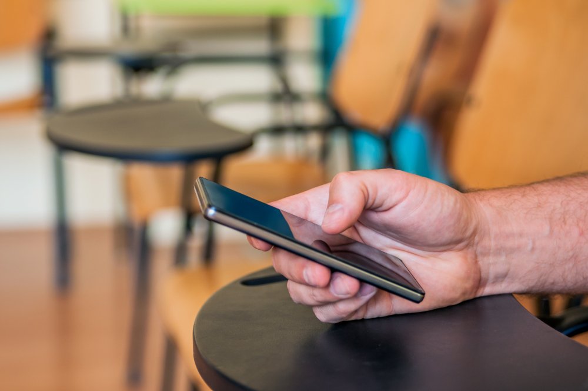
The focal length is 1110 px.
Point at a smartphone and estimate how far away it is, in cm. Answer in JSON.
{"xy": [307, 239], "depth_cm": 61.2}
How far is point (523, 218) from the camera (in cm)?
73.7
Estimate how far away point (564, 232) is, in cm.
73.6
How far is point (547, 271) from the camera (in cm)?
73.2
